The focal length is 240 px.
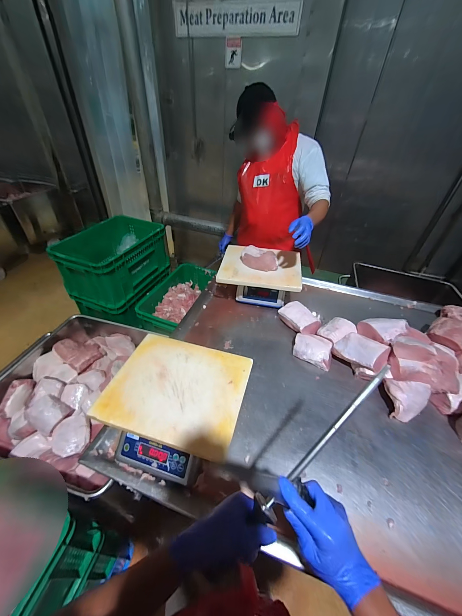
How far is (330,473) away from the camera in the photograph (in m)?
0.67

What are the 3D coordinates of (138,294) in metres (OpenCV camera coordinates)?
(-0.535, -0.077, 1.403)

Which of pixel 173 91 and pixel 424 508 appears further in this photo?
pixel 173 91

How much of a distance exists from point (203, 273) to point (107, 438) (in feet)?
3.57

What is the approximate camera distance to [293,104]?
5.858ft

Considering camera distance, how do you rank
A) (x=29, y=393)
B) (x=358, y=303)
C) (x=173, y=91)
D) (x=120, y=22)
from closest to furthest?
1. (x=29, y=393)
2. (x=358, y=303)
3. (x=120, y=22)
4. (x=173, y=91)

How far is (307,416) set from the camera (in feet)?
2.56

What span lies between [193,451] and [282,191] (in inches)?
47.82

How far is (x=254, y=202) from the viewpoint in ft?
4.38

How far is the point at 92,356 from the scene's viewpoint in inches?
45.10

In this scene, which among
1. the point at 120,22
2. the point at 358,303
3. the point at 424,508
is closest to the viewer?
the point at 424,508

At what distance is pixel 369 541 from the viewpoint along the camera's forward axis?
0.57 metres

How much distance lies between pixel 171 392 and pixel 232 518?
37.6cm

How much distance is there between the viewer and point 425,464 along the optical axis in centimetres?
69.5

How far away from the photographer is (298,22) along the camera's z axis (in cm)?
159.0

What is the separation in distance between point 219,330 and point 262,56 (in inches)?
81.13

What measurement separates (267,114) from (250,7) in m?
1.17

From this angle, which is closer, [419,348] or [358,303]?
[419,348]

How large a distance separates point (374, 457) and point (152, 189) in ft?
8.26

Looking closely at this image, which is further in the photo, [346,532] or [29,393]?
[29,393]

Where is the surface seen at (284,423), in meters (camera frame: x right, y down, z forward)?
(0.167, 0.361, 0.759)

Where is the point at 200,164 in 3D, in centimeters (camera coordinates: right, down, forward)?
(-28.7, -136.2, 229.1)

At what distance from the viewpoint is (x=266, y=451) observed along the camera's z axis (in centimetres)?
70.1
